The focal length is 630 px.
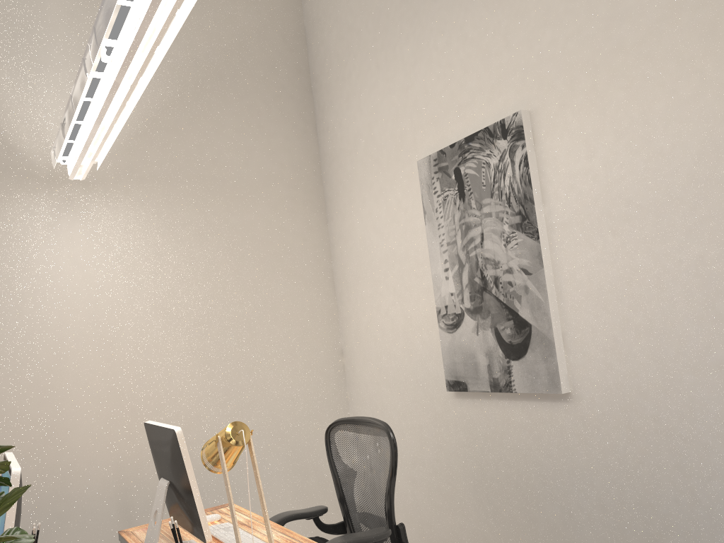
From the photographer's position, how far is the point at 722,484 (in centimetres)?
205

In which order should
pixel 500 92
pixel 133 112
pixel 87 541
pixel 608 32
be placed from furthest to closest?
pixel 133 112
pixel 87 541
pixel 500 92
pixel 608 32

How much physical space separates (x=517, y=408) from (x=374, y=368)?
1.16 m

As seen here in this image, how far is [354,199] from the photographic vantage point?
386 cm

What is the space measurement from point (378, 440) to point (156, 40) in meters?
1.80

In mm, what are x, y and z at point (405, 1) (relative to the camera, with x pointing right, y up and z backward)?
(230, 1480, -3321)

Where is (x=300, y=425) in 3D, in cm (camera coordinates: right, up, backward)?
(-38, -89, -386)

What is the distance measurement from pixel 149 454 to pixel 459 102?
8.02 ft

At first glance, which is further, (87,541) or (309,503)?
(309,503)

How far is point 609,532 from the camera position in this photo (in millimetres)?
2423

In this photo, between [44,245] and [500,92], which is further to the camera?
[44,245]

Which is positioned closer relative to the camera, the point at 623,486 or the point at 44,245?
the point at 623,486

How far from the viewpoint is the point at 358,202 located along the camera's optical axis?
12.5ft

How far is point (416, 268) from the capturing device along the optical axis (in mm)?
3367

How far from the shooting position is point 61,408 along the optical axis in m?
3.19

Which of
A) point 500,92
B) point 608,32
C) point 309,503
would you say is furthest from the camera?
point 309,503

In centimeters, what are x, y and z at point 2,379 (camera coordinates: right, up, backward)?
(-176, -48, -307)

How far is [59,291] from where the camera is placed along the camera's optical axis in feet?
10.7

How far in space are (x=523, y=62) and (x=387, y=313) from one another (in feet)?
5.15

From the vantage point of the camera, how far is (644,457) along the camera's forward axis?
228 centimetres

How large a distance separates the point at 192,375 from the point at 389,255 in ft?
4.29

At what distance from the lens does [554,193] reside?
8.39ft

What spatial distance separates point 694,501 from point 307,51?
3.48 metres
